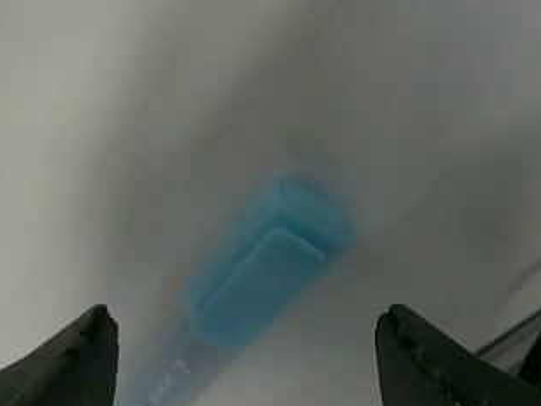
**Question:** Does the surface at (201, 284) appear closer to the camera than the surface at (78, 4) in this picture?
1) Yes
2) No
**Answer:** 2

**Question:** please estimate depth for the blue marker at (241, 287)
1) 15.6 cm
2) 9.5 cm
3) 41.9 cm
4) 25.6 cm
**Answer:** 1

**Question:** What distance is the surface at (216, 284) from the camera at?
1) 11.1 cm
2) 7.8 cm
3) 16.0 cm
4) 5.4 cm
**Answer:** 3

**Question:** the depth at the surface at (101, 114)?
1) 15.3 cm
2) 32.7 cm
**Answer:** 1

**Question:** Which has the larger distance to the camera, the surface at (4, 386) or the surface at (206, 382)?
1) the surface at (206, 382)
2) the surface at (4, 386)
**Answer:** 1

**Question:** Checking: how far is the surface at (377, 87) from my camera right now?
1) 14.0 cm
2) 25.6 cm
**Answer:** 1

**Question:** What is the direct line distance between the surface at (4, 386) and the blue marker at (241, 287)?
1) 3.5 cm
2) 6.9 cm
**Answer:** 2

